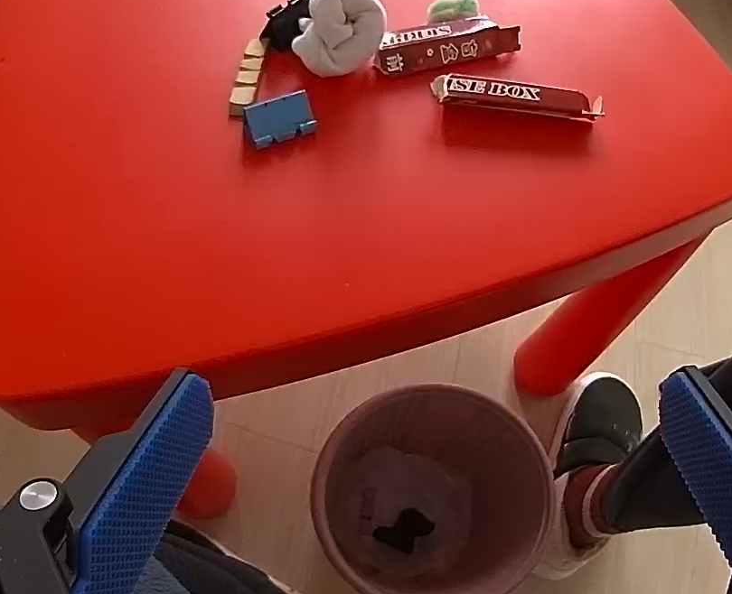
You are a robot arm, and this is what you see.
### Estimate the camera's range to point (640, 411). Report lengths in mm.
667 mm

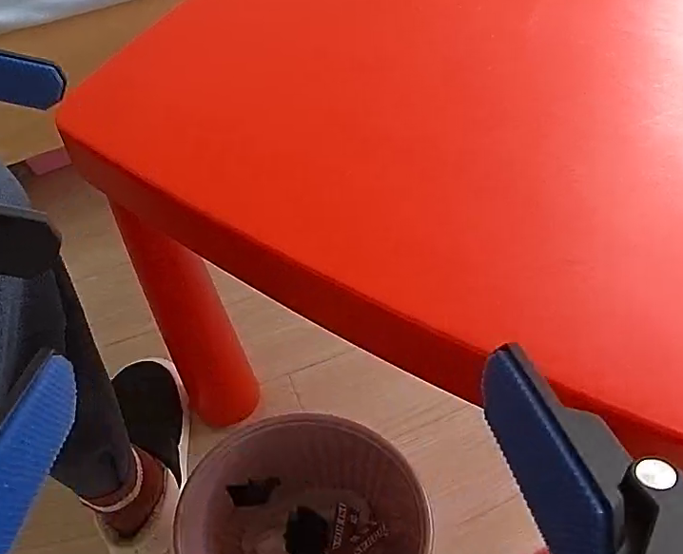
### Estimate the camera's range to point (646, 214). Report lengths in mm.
267 mm

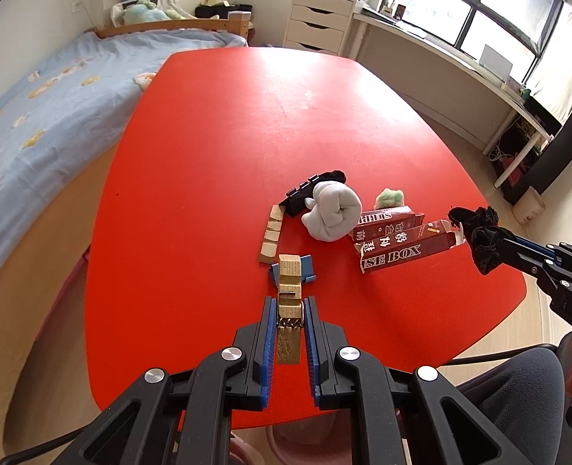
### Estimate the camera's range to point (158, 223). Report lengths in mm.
202 mm

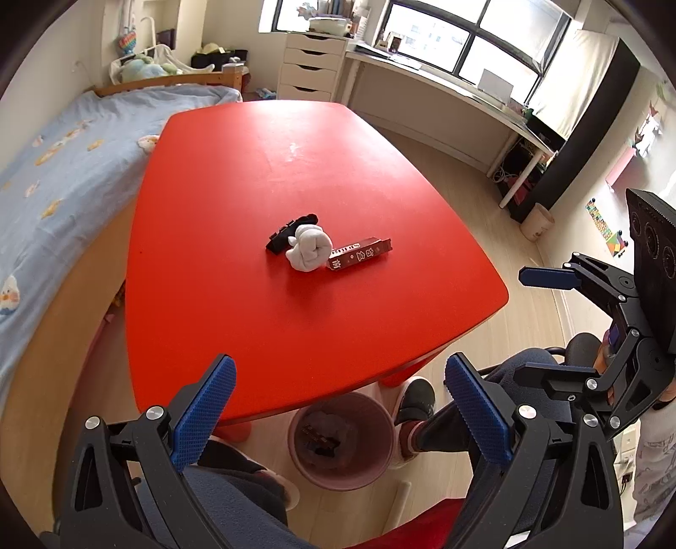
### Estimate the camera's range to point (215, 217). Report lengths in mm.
305 mm

